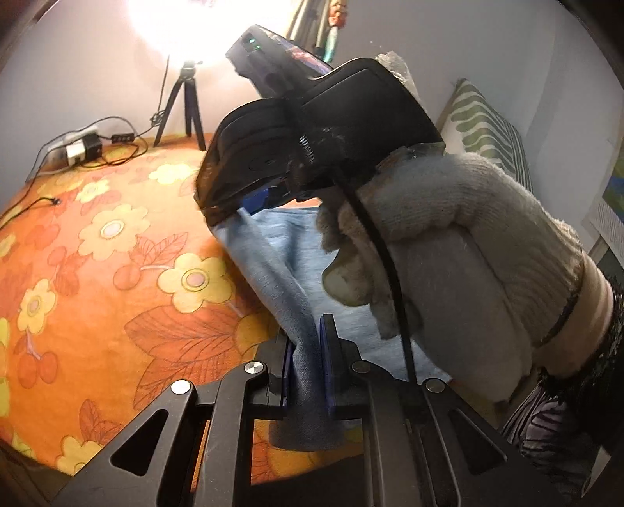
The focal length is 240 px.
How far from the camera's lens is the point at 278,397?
63mm

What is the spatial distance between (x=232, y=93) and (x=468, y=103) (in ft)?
2.34

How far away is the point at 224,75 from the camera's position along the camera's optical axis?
0.40 m

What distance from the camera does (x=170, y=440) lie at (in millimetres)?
39

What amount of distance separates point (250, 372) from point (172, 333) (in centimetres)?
14.9

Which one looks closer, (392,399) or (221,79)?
(392,399)

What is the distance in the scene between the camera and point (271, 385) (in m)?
0.07

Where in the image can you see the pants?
[273,273]

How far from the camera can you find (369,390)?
0.203 ft

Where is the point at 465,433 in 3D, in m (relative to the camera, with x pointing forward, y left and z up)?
(0.042, -0.044, -0.050)

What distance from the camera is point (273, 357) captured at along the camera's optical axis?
0.274 ft

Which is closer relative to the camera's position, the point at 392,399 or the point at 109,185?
the point at 392,399

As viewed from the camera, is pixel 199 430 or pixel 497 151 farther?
pixel 497 151

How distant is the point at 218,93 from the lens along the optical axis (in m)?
0.42

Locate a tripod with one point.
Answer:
(187, 90)

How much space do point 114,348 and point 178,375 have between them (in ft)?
0.23

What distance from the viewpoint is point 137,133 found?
0.41 m

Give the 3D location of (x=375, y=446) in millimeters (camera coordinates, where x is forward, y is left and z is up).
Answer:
(42, -16, -45)

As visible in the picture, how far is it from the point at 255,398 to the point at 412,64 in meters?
0.78
